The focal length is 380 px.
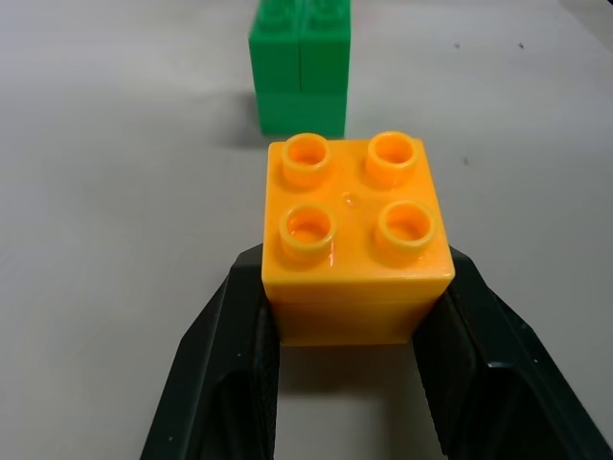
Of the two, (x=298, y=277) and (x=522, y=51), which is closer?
(x=298, y=277)

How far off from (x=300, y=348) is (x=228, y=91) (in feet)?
0.404

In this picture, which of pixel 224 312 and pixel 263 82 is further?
pixel 263 82

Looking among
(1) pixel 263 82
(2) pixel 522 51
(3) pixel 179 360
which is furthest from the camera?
(2) pixel 522 51

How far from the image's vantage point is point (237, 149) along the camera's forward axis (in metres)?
0.143

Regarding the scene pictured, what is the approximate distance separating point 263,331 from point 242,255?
0.022 m

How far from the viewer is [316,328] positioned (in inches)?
3.21

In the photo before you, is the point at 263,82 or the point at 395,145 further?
the point at 263,82

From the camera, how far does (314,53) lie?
11.5cm

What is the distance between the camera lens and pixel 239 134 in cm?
14.8

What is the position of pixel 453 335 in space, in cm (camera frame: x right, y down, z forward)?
(2.6, 1.8, 6.6)

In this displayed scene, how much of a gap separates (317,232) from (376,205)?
0.043 ft

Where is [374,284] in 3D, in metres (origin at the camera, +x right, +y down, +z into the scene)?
(0.012, 0.009, 0.066)

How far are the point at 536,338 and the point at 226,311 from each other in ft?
0.173

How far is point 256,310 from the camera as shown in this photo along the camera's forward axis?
0.215ft

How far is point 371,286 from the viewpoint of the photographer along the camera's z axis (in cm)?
6.7

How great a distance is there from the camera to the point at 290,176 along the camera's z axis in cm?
7.6

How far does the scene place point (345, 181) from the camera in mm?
77

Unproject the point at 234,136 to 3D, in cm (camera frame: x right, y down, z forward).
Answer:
(-2.8, -3.7, 14.7)

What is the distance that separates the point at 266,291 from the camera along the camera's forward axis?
0.225ft

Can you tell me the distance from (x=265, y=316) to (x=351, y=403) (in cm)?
3.1

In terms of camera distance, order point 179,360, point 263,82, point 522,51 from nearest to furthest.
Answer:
point 179,360
point 263,82
point 522,51

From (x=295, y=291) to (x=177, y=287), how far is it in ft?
0.161
